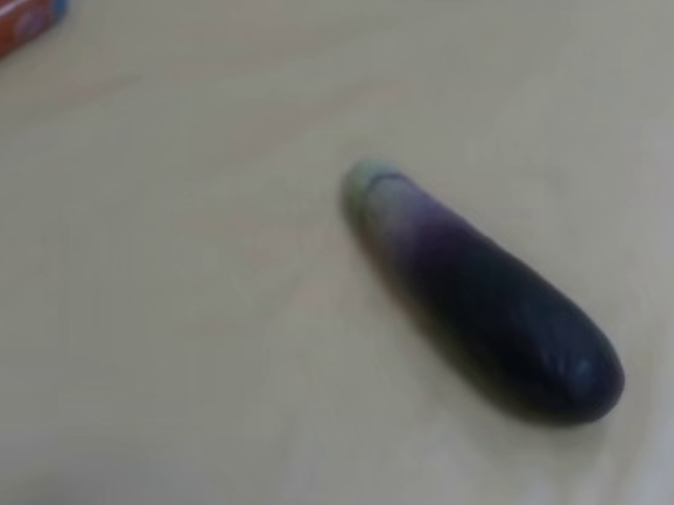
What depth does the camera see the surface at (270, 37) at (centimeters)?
53.1 cm
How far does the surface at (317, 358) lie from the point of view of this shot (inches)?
16.9 in
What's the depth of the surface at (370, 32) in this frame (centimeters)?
52.5 cm
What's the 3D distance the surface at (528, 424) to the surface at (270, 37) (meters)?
0.235 m
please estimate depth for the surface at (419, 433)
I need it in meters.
0.405 m
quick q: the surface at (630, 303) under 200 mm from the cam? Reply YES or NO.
NO
